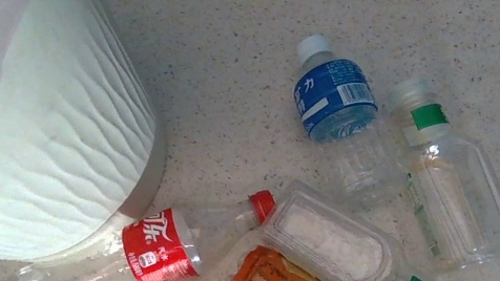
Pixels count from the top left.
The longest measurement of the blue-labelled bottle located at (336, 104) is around 16.2 centimeters.
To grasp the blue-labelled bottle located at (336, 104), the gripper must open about 6.1 centimeters.
